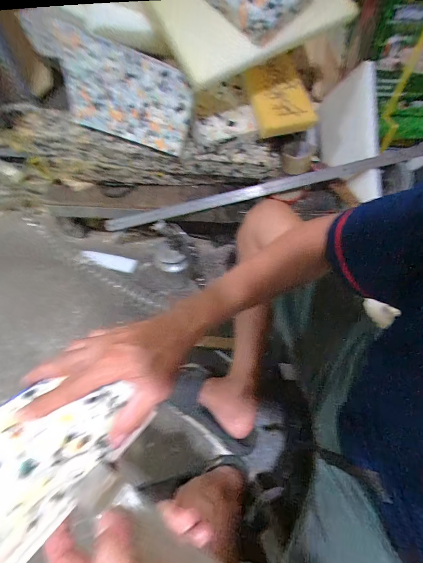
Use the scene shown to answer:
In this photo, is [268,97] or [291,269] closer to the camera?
[291,269]

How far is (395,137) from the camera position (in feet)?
2.585

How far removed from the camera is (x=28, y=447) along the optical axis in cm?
21.5

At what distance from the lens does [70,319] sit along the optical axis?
754 mm

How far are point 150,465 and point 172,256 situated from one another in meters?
0.477

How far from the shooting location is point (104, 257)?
85.4 cm

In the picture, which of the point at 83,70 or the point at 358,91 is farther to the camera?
the point at 358,91

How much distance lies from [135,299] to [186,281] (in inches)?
6.21

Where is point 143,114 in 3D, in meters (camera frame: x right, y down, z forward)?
(-0.160, -0.392, 0.636)

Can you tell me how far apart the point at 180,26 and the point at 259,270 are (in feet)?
2.837

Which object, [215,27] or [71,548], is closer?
[71,548]

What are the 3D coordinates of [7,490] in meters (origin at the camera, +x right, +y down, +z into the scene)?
(-0.141, 0.145, 0.188)

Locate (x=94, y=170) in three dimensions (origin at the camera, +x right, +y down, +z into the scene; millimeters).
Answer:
(-318, -301, 738)

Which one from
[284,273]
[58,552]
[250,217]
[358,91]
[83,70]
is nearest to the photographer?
[58,552]

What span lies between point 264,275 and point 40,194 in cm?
101.9

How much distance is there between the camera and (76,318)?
0.755 meters

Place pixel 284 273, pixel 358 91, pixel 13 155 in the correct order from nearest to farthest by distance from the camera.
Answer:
pixel 284 273 < pixel 358 91 < pixel 13 155

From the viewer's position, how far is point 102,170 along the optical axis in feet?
2.422

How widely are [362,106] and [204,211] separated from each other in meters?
0.519

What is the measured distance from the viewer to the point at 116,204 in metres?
0.764

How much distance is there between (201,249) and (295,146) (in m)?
0.443

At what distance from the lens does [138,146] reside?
683mm

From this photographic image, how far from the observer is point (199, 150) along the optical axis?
67.9cm
